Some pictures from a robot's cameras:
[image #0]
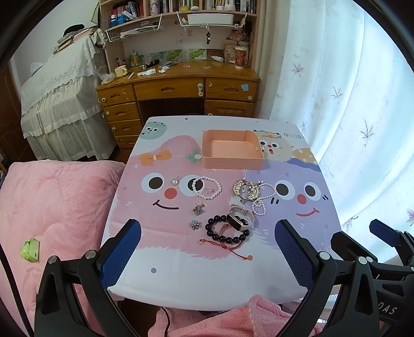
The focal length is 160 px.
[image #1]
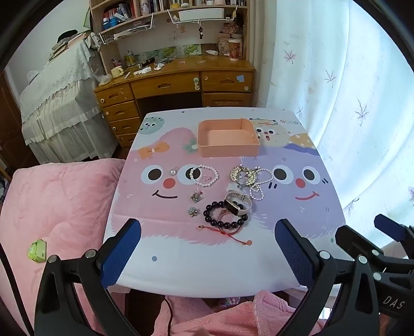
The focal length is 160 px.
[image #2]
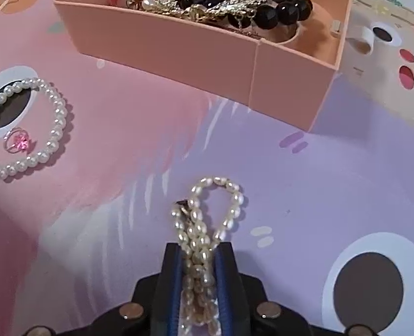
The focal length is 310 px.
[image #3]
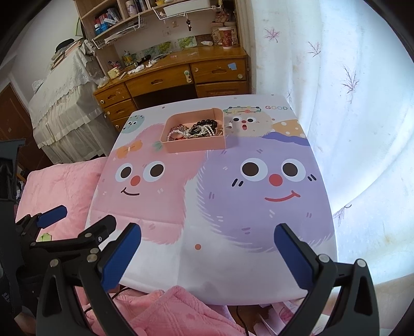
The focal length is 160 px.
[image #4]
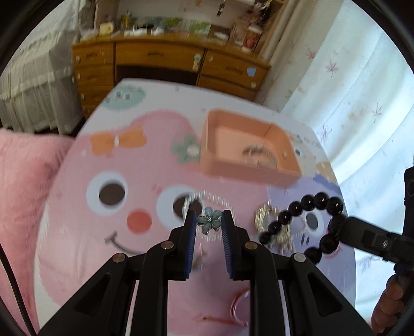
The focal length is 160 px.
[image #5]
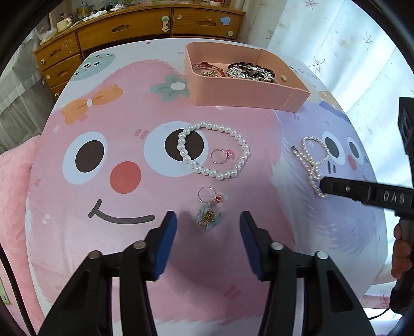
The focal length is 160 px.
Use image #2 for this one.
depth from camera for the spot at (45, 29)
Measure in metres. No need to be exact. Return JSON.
{"value_m": 0.21}
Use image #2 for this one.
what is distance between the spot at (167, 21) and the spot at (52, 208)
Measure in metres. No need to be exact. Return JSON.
{"value_m": 0.11}
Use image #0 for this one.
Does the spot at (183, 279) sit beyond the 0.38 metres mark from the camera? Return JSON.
{"value": false}
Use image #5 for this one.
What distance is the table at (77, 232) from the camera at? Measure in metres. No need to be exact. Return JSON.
{"value_m": 0.11}
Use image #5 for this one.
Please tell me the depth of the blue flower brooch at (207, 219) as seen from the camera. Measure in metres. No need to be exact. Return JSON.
{"value_m": 0.13}
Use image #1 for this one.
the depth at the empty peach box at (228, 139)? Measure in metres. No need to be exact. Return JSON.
{"value_m": 0.51}
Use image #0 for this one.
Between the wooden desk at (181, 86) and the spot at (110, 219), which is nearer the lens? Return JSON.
{"value": "spot at (110, 219)"}
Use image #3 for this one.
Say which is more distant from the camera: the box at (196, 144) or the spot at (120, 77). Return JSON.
{"value": "spot at (120, 77)"}
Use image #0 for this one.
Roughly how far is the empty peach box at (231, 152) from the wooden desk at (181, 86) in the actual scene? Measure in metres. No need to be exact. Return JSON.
{"value_m": 0.68}
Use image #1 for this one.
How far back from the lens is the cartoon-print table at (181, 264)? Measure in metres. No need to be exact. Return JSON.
{"value_m": 0.30}
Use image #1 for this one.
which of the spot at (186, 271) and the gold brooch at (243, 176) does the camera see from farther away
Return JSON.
{"value": "gold brooch at (243, 176)"}
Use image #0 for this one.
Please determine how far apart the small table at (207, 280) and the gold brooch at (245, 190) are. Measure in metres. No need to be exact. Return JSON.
{"value_m": 0.25}
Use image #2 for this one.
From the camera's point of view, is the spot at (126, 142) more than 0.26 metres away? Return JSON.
{"value": false}
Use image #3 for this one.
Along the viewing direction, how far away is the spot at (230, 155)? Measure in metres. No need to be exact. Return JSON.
{"value_m": 0.40}
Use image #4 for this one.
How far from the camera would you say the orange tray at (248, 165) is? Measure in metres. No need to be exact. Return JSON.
{"value_m": 0.23}
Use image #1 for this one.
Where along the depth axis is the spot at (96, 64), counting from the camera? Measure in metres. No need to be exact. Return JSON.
{"value_m": 0.86}
